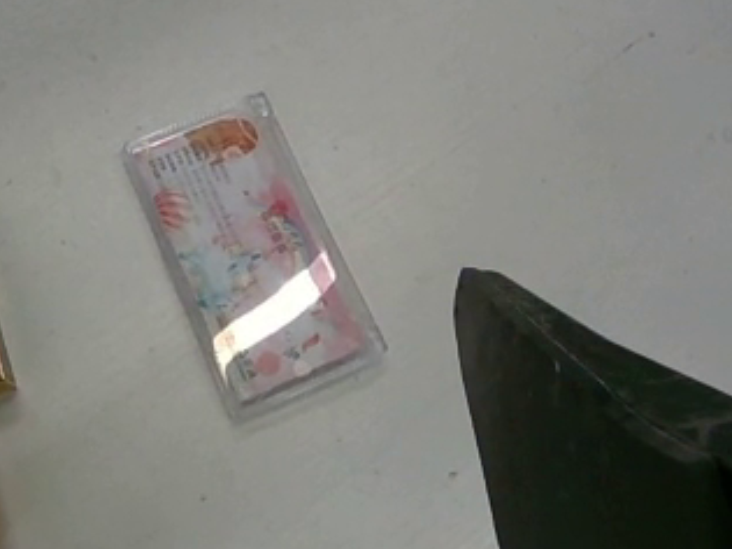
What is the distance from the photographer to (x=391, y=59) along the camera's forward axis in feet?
1.297

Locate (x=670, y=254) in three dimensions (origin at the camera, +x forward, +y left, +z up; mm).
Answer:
(391, -122, 9)

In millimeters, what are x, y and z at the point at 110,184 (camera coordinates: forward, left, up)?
(362, 104, 36)

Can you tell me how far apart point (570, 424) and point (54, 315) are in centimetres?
27.9

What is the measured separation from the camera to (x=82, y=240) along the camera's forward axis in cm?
35.5

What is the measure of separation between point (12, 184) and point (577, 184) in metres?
0.234

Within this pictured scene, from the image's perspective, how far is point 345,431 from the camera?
1.157 feet

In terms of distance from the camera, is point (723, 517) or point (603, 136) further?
point (603, 136)

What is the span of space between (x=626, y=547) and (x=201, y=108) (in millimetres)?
314

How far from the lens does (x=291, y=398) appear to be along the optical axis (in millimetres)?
352

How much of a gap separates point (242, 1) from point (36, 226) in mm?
134

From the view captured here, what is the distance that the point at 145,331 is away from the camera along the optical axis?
350mm

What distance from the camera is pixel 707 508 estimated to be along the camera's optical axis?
0.252ft

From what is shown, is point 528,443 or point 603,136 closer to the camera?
point 528,443

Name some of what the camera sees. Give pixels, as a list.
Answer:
- clear-pink palette (254, 254)

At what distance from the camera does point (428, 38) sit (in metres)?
0.401

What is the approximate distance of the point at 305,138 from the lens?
381mm

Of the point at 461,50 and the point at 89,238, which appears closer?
the point at 89,238
